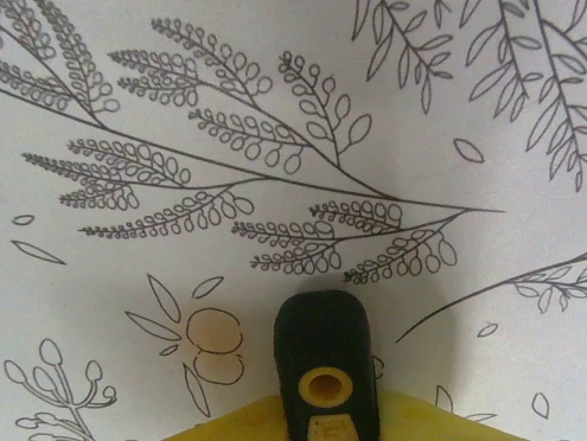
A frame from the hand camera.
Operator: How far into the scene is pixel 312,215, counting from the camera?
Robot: 7.7cm.
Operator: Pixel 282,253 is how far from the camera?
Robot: 8.0cm.
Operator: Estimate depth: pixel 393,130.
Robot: 7.1cm.
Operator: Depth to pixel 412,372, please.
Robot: 8.6cm.
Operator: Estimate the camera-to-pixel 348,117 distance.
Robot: 7.1cm.
